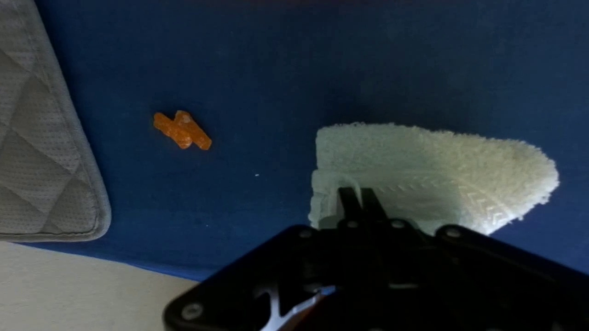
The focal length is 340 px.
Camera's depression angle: 64°
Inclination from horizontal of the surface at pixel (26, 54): 3°
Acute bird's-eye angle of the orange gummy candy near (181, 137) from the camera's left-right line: 33°
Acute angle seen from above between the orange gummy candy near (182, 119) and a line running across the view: 46°
